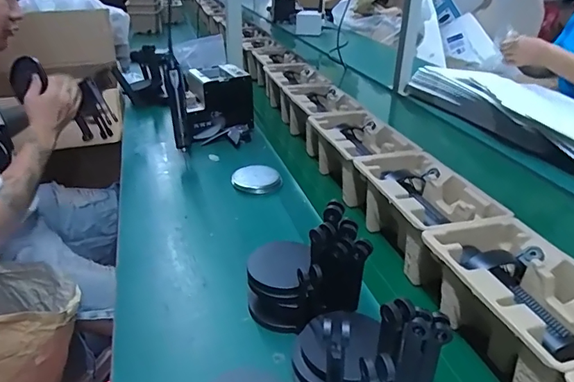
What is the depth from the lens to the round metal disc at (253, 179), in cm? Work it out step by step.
Edge pixels: (230, 180), (281, 180)
Real size across the line of sight ≈ 10.4 cm
Size in the image = 281 - 230 = 51 px
Focal length ≈ 450 px
Distance = focal length · real size / size in the image = 450 · 10.4 / 51 = 91.8 cm
